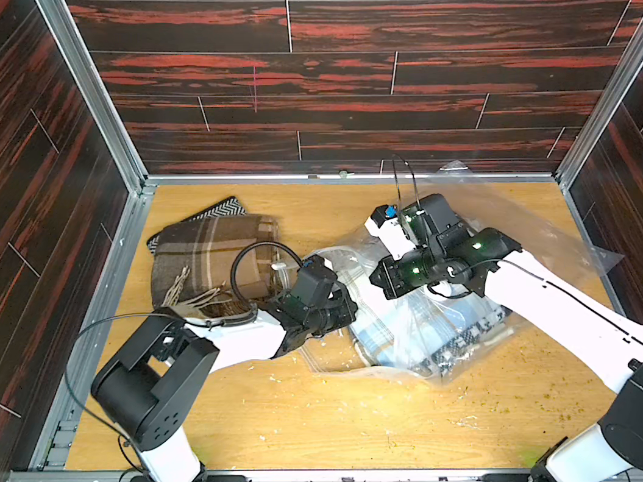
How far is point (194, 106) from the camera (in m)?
1.065
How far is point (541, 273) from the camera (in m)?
0.534
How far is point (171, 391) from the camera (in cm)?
46.5
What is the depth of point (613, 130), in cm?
105.9
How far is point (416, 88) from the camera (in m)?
1.035
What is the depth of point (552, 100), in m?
1.051
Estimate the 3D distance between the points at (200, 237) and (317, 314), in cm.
40.0
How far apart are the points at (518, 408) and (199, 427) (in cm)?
60.4
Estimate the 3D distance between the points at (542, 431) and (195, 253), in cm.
78.0
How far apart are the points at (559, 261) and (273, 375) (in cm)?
67.0
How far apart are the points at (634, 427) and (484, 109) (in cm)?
80.0
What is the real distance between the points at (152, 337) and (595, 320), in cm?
48.2
